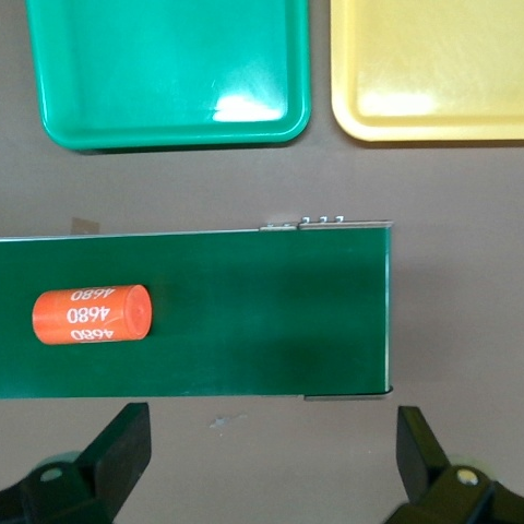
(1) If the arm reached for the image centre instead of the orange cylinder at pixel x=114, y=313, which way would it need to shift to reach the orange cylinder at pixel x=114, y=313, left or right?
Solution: left
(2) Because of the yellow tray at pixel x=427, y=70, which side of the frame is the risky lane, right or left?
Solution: right
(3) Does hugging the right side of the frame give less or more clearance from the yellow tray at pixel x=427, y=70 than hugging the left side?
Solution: less
